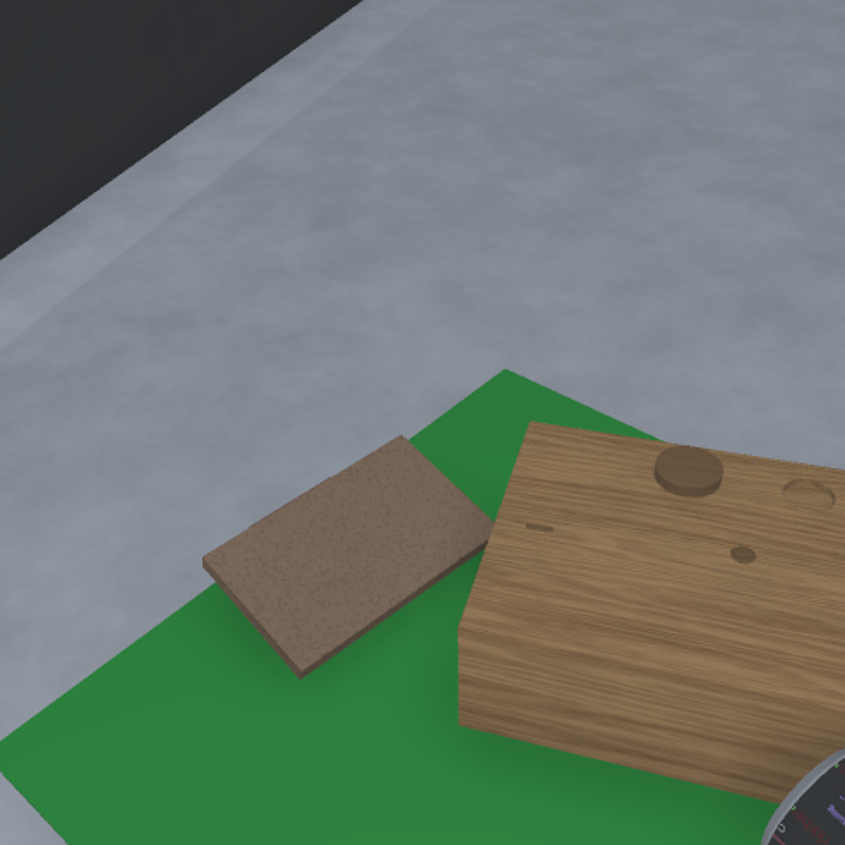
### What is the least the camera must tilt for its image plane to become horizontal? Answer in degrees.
51°

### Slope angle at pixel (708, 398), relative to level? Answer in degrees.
0°

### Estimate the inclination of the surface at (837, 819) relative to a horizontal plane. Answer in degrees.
33°

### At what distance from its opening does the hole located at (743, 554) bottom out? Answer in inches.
0.3 inches

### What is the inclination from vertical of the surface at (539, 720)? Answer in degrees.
0°

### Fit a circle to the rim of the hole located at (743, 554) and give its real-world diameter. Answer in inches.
0.4 inches

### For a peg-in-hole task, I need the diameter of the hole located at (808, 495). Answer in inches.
0.9 inches

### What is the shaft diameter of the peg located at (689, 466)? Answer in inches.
1.2 inches

